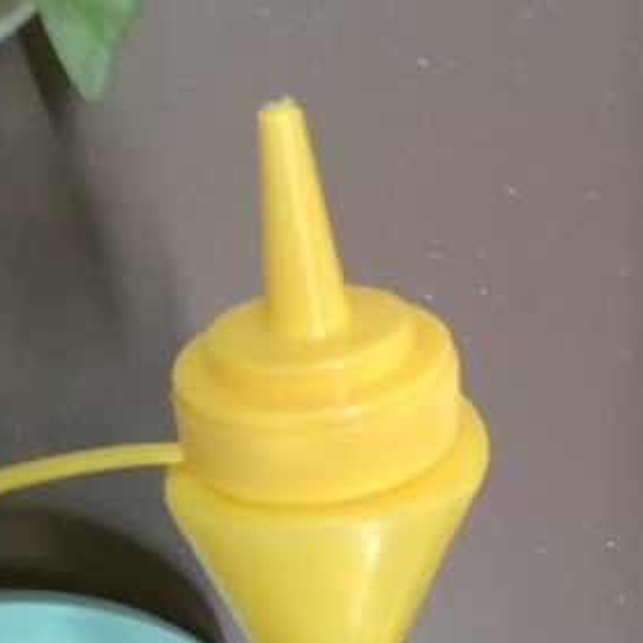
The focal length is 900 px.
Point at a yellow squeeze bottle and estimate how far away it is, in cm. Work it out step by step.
Position in the image: (321, 485)
Edge pixels: (172, 467), (445, 550)
Span in the image = sqrt((445 - 172)^2 + (550 - 467)^2) = 285 px
Actual span: about 4.0 cm
Distance = focal length * actual span / span in the image = 900 * 4.0 / 285 = 12.6 cm
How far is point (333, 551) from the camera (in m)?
0.12
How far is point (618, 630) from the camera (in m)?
0.42
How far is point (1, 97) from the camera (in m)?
0.22
